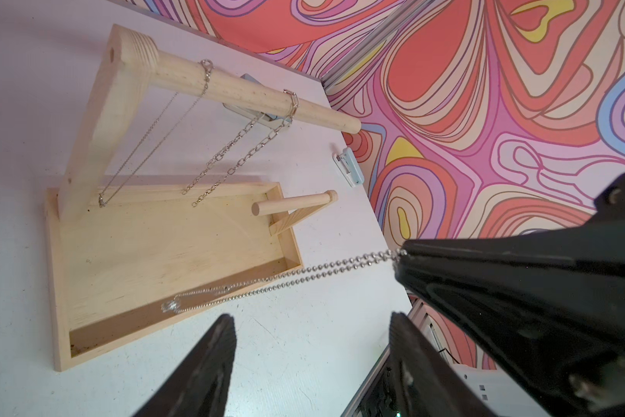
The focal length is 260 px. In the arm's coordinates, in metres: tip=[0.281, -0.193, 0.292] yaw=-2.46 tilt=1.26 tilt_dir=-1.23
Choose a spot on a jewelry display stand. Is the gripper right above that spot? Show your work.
Jewelry display stand: pixel (136, 250)
Going straight down, the gripper lands at: (107, 367)
Offset right in the picture ≈ -0.015 m (measured in the arm's xy plane; from this camera angle, the point appears right of the landing spot)
Offset up in the picture ≈ 0.106 m
Picture right, in the arm's axes = (cos(yaw), sin(yaw)) = (cos(-2.46), sin(-2.46)) = (-0.777, -0.630)
Picture up, in the arm's axes = (-sin(yaw), cos(yaw)) = (0.630, -0.777)
Move = offset right × picture right + offset up × picture up = -0.015 × (-0.777, -0.630) + 0.106 × (0.630, -0.777) = (0.078, -0.073) m
New position = tip + move = (0.281, -0.193) + (0.078, -0.073) = (0.359, -0.266) m
Length of the move = √(0.078² + (-0.073)²) = 0.107 m
Lined up (within 0.02 m)? 0.107 ≥ 0.02, so no
